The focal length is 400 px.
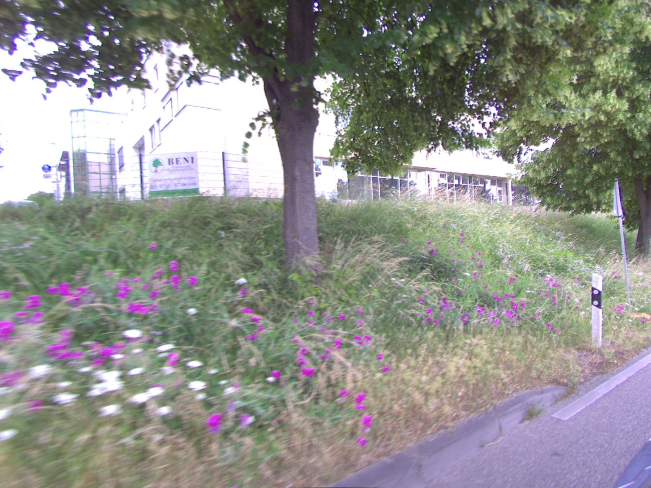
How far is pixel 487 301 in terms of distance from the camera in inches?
241

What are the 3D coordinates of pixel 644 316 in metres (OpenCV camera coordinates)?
(6.05, 1.33, 7.47)

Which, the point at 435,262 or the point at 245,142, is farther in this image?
the point at 435,262

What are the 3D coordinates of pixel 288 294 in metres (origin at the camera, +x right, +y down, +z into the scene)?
(-0.46, 0.60, 5.05)

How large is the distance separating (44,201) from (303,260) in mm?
3595

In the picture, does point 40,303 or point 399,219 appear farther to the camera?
point 399,219

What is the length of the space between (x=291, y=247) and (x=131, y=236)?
1.95 m

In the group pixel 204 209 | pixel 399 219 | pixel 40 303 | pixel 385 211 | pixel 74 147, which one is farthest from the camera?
pixel 74 147

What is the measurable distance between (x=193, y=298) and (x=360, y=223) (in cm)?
454

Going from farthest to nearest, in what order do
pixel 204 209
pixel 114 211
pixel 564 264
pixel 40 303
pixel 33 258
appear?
pixel 564 264, pixel 204 209, pixel 114 211, pixel 33 258, pixel 40 303

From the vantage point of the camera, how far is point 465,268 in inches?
310

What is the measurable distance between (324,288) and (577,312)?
500cm

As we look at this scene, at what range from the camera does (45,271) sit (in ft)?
15.5

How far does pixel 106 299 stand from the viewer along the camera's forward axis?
3653mm

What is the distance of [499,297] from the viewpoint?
5.91 metres

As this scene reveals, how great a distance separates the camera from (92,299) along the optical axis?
3.44 m

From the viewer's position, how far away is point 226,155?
13.9 metres

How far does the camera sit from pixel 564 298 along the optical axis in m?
6.69

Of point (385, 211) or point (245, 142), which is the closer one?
point (245, 142)

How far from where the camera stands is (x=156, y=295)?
12.1ft

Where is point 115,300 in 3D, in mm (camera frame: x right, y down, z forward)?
(-1803, 468, 3546)

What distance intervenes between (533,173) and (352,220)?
882 cm

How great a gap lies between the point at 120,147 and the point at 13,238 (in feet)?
129
